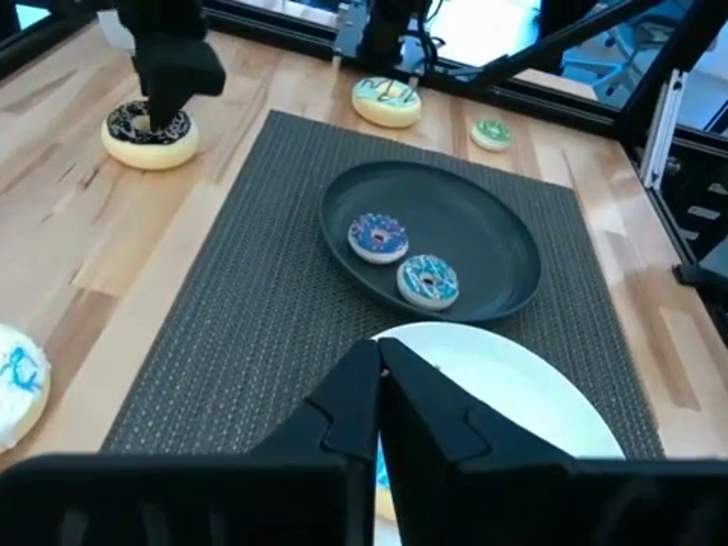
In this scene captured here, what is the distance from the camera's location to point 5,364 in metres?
0.244

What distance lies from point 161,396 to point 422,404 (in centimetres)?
25.5

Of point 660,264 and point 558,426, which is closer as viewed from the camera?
point 558,426

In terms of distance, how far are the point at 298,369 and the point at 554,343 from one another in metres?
0.210

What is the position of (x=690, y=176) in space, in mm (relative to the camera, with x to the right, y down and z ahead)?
(473, -139, 736)

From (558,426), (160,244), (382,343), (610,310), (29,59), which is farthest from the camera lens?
(29,59)

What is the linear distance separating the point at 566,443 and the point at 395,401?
0.286m

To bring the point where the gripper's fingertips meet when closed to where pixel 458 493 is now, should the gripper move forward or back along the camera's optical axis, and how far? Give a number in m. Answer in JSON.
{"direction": "back", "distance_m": 0.053}

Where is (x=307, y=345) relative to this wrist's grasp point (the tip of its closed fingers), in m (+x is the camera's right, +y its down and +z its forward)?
(-0.043, 0.030, 0.230)

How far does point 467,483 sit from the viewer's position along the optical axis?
0.180ft

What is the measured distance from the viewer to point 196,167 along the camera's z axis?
445 mm

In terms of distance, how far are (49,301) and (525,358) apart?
32.7 centimetres

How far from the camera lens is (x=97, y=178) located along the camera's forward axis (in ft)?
1.326

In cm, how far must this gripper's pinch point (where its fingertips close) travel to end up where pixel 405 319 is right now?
26.9

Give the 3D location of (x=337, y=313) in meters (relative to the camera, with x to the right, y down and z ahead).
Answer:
(-0.020, 0.030, 0.367)

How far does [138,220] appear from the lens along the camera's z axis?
1.251ft

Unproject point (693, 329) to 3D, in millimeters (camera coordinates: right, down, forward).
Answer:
(299, 52, 460)

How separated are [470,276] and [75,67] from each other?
472mm

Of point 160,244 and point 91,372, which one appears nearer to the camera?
point 91,372

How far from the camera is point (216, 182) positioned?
438 mm

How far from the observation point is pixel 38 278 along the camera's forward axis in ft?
1.055

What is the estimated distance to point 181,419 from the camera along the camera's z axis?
280 mm

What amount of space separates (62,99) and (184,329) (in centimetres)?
31.3

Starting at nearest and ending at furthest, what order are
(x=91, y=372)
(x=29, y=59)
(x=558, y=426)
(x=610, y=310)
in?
(x=91, y=372) < (x=558, y=426) < (x=610, y=310) < (x=29, y=59)

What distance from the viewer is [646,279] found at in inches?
19.56

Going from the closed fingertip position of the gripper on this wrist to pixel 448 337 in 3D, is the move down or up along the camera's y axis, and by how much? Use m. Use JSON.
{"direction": "down", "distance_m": 0.025}
